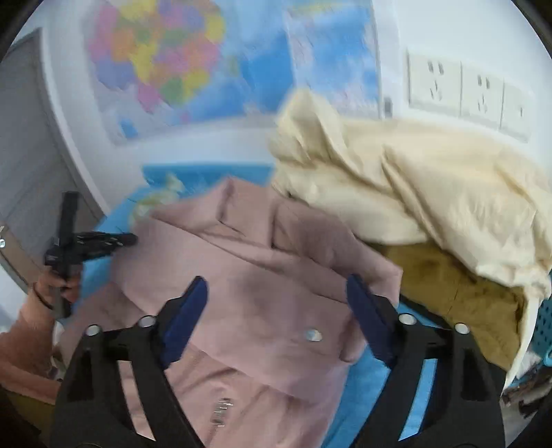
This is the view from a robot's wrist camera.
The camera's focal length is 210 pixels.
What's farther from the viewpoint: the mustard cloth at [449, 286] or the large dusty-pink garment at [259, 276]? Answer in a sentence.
The farther one is the large dusty-pink garment.

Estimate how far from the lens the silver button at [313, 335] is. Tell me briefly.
Roughly 7.1 in.

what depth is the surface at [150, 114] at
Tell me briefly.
Close to 17.3 in.

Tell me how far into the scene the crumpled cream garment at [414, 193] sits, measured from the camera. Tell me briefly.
Somewhere near 6.8 in.

